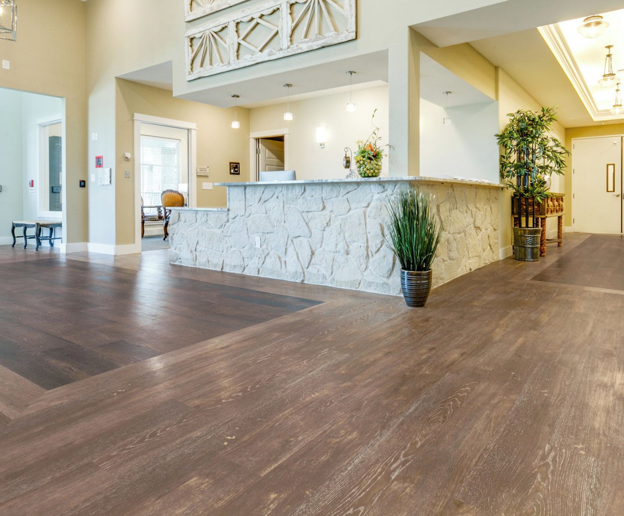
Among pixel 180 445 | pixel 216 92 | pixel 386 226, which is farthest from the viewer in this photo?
pixel 216 92

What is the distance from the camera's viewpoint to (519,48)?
5.19m

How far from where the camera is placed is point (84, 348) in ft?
7.68

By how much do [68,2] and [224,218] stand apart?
15.4 ft

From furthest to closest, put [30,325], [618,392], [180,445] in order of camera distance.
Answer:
[30,325], [618,392], [180,445]

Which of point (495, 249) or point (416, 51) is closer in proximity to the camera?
point (416, 51)

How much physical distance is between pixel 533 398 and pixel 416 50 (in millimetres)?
3099

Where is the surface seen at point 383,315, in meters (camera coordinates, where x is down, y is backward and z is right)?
(0.39, -3.02, 0.48)

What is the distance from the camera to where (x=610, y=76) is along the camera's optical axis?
6574 mm

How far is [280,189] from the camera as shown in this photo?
14.6 feet

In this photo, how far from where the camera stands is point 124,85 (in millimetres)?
6594

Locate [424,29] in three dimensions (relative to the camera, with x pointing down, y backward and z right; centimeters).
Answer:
(-191, -375, 94)

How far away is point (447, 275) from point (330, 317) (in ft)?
5.84

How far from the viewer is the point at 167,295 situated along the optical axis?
3688 mm

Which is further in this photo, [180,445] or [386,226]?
[386,226]

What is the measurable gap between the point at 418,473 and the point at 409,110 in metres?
3.11

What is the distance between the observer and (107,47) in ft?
21.7

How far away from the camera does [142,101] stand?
271 inches

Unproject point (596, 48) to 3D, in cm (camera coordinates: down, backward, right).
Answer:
(-303, -650, 412)

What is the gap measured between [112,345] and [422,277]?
2069 millimetres

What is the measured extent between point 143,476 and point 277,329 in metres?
1.48

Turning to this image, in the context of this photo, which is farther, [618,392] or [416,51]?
[416,51]

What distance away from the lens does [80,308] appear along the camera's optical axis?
10.6 feet
